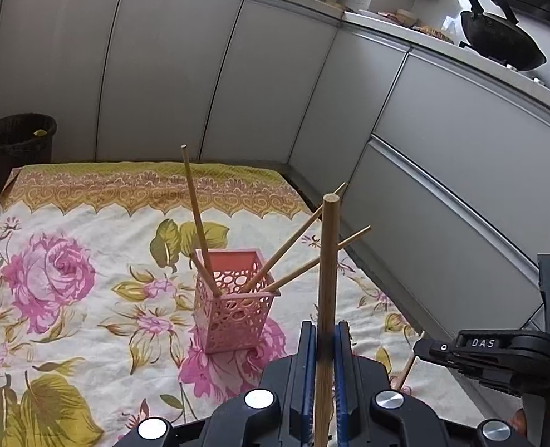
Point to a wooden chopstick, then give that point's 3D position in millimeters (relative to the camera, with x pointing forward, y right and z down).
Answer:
(326,285), at (114, 17, 21)

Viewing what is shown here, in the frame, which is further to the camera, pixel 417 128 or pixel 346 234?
pixel 346 234

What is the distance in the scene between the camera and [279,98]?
128.2cm

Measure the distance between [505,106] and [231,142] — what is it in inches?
38.41

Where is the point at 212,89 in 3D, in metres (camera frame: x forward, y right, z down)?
(1.142, -0.232, -0.471)

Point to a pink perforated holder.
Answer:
(231, 304)

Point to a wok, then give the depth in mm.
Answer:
[500, 37], 780 mm

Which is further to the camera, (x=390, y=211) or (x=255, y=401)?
(x=390, y=211)

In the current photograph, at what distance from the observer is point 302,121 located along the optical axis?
1.398 metres

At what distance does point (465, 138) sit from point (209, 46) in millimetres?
846

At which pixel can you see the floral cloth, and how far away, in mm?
[66,330], 341 mm

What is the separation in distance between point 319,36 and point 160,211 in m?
0.974

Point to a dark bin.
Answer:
(14, 142)

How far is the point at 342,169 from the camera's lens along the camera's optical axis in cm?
120.5

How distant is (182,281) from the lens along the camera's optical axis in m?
0.468

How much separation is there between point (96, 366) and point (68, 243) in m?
0.206

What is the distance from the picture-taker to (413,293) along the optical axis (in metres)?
0.955

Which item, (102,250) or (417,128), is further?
(417,128)

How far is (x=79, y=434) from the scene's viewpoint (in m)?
0.247

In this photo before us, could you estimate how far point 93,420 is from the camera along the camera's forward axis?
0.267m

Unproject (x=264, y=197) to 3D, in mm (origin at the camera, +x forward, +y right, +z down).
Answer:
(713, -22, -54)

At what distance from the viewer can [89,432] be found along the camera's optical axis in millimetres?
254
